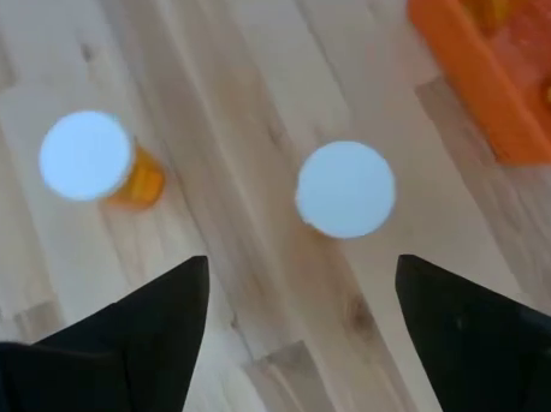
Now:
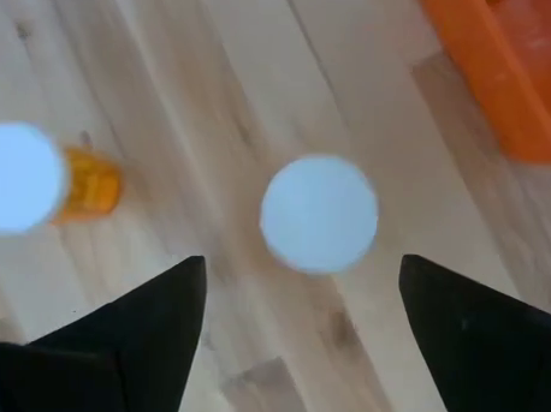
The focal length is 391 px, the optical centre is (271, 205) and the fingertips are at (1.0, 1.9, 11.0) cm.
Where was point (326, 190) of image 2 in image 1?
[352, 167]
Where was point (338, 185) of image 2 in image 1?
[362, 163]
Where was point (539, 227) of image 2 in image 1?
[533, 225]
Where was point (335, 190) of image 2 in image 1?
[359, 167]
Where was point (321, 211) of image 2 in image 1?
[348, 185]
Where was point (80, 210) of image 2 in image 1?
[127, 199]
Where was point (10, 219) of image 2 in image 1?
[83, 189]
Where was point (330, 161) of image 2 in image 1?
[355, 144]
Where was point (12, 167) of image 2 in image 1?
[89, 146]
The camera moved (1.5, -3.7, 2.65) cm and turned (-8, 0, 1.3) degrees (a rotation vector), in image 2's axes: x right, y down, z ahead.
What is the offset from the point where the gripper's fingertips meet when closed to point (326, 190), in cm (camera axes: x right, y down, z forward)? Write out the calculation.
In image 1: (352, 167)
Lens distortion: small
Without the rotation = (352, 167) rotated by (8, 0, -1.3) degrees = (352, 109)
Disparity in y = 109 − 190 = -81 px
Pixels from centre = 109 − 205 = -96 px
Depth = (focal length × move down − pixels from centre × move ahead) / disparity = (391 × (-3.7) − (-96) × 2.65) / (-81) = (-1446.7 − (-254.4)) / (-81) = -1192.3 / (-81) = 14.7 cm
Right of the camera = (x − centre x) × depth / focal length = (326 − 271) × 14.7 / 391 = 2.1 cm
Down from the camera = (y − centre y) × depth / focal length = (190 − 205) × 14.7 / 391 = -0.6 cm
Offset = (right, down, depth) − fingertips = (2.1, -0.6, 14.7) − (1.0, 1.9, 11.0) = (1.1, -2.5, 3.7) cm
Would the fingertips close on that exact spot? no
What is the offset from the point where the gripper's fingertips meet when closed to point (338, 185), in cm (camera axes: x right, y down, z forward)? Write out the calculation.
In image 1: (362, 163)
Lens distortion: small
Without the rotation = (362, 163) rotated by (8, 0, -1.3) degrees = (363, 104)
Disparity in y = 104 − 185 = -81 px
Pixels from centre = 104 − 205 = -101 px
Depth = (focal length × move down − pixels from centre × move ahead) / disparity = (391 × (-3.7) − (-101) × 2.65) / (-81) = (-1446.7 − (-267.65)) / (-81) = -1179.05 / (-81) = 14.6 cm
Right of the camera = (x − centre x) × depth / focal length = (338 − 271) × 14.6 / 391 = 2.5 cm
Down from the camera = (y − centre y) × depth / focal length = (185 − 205) × 14.6 / 391 = -0.7 cm
Offset = (right, down, depth) − fingertips = (2.5, -0.7, 14.6) − (1.0, 1.9, 11.0) = (1.5, -2.6, 3.6) cm
Would the fingertips close on that exact spot? no
